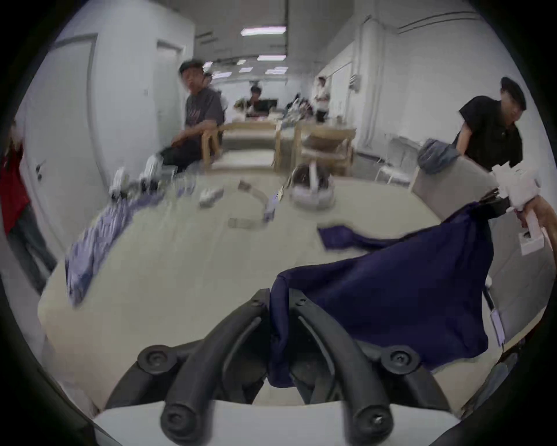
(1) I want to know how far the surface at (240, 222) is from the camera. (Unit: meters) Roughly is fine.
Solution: About 0.55 meters.
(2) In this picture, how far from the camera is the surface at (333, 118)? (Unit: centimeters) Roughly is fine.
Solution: Somewhere near 419 centimeters.
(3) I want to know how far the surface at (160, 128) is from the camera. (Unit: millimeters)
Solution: Maybe 1881 millimeters.
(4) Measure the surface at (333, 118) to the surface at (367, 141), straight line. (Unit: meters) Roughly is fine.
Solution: They're about 1.88 meters apart.
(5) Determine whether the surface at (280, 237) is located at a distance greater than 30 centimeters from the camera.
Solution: yes
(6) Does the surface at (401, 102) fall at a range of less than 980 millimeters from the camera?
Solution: no
